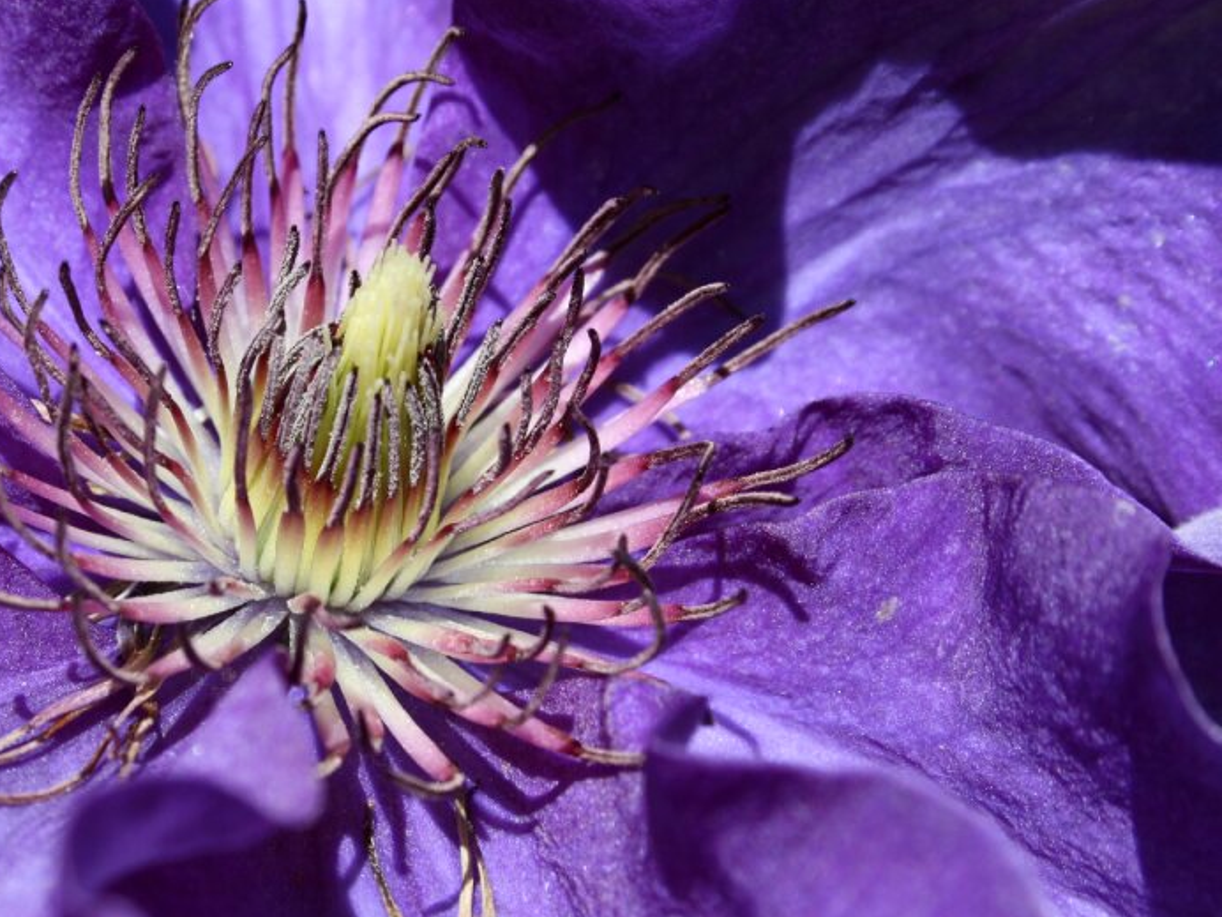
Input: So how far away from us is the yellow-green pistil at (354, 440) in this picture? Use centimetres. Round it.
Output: approx. 13 centimetres
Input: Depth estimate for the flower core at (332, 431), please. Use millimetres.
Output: approx. 126 millimetres
